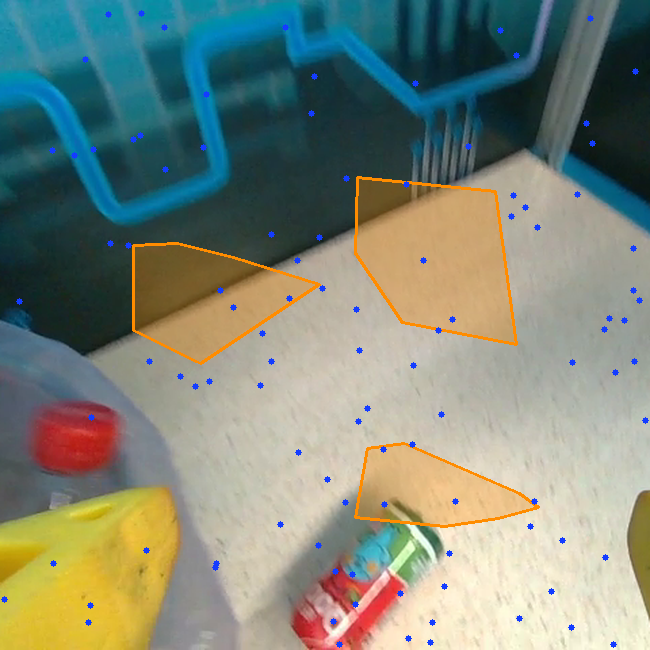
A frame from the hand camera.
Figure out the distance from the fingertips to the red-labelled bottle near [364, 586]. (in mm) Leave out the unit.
341

